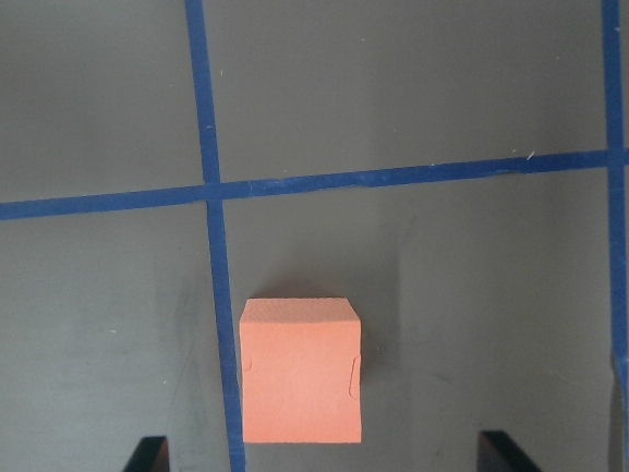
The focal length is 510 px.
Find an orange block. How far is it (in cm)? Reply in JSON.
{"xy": [300, 342], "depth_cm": 24.7}
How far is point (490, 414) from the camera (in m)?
0.31
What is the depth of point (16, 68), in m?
0.29
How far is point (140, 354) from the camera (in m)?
0.31
